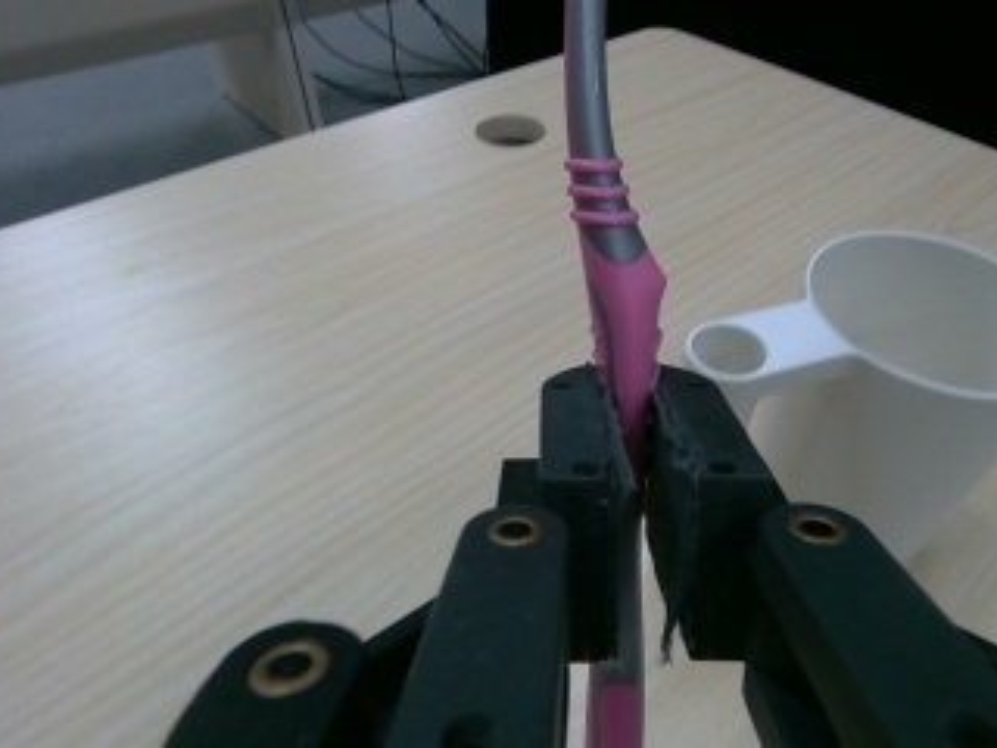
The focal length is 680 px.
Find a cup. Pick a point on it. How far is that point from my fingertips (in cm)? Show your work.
Where the fingertips would meet: at (628, 419), depth ≈ 11.4 cm
Cup: at (889, 378), depth ≈ 17.6 cm
Ahead = object depth − fingertip depth = 17.6 − 11.4 = 6.2 cm
Right of the fingertips ≈ 7.4 cm
Down from the fingertips ≈ -0.6 cm
Total distance = √(ahead² + right² + down²) = √(6.2² + 7.4² + (-0.6)²) = 9.7 cm
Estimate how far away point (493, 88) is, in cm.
52.4
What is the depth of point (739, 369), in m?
0.180
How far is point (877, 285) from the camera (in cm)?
22.6
